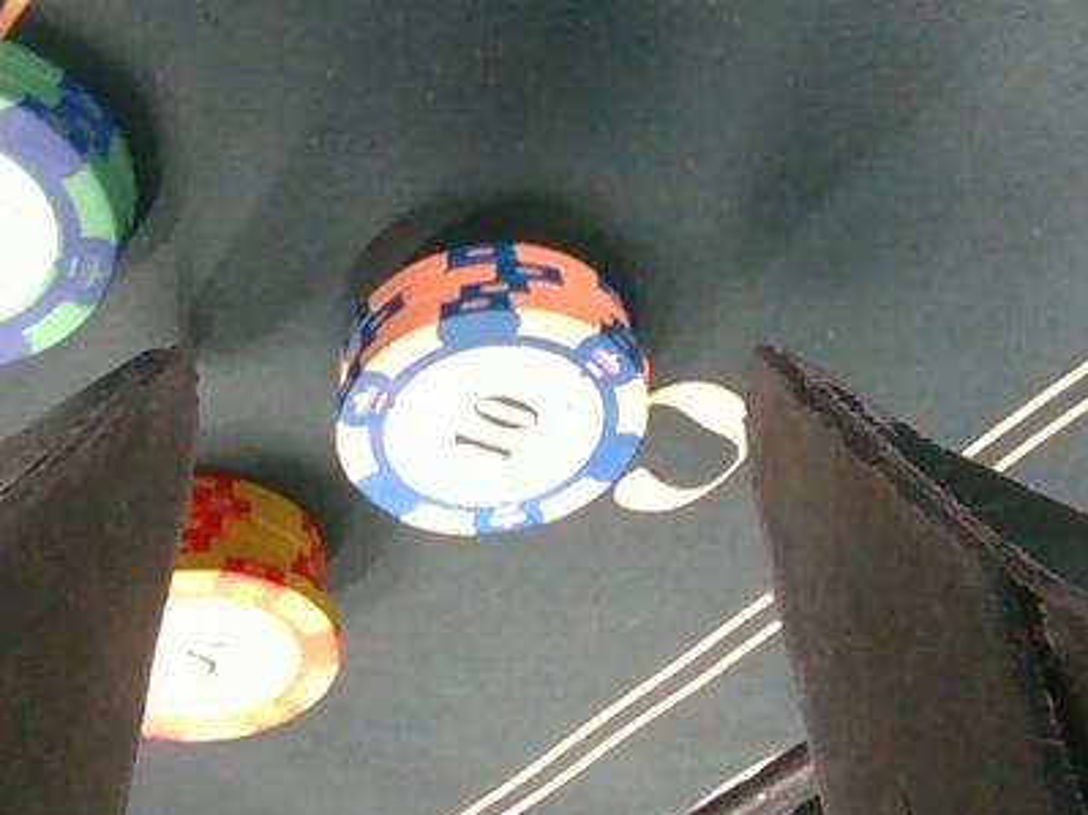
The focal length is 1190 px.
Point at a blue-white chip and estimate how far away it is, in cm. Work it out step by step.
Position in the image: (494, 410)
Opposite edges: (339, 422), (644, 422)
Apparent span = 644 − 339 = 305 px
Actual span ≈ 3.9 cm
Depth = focal length × actual span / apparent span = 1190 × 3.9 / 305 = 15.2 cm
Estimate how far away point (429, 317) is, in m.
0.14
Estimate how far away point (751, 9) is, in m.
0.14
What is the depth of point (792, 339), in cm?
16.6
